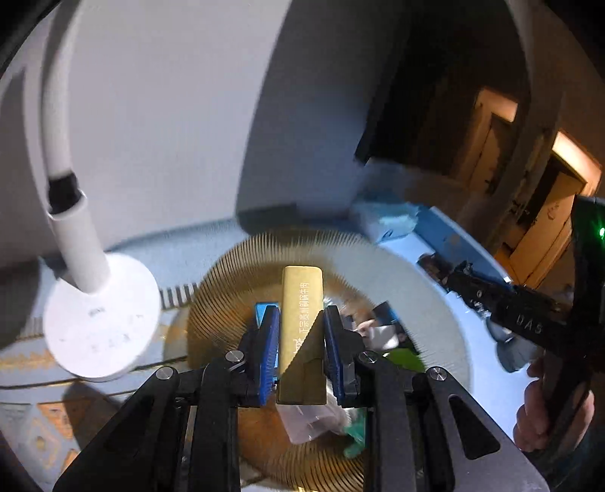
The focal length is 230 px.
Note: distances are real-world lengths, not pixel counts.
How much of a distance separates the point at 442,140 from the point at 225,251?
366 millimetres

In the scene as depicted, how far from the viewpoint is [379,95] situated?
197 mm

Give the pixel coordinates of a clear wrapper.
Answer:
(310, 420)

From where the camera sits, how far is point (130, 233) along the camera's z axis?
0.243 meters

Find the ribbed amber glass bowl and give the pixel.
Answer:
[235, 288]

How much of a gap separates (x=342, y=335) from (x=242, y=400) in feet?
0.162

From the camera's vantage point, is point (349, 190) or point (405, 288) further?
point (349, 190)

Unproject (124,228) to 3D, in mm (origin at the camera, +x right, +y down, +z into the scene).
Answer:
(-223, -31, 233)

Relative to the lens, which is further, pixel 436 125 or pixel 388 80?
pixel 436 125

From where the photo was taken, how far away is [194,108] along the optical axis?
19.5 cm

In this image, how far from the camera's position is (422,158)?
0.937 ft

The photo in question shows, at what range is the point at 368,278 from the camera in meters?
0.303

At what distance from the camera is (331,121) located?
29.8cm

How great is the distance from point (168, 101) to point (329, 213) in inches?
13.43

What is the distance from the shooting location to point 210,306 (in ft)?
0.577

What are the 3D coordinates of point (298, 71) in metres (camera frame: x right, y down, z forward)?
(-0.002, -0.222, 0.221)

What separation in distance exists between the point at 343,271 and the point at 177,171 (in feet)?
0.812

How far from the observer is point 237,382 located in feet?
0.224

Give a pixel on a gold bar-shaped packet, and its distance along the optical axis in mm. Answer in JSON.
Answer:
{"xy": [301, 326], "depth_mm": 111}

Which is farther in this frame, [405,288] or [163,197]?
[405,288]
